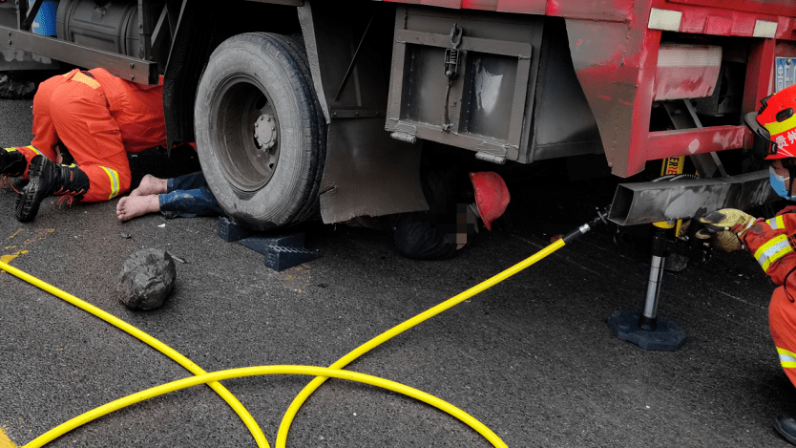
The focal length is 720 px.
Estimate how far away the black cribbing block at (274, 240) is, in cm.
377.1
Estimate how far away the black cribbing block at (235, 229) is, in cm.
398.8
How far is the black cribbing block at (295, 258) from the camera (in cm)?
366.0
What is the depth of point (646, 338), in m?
3.059
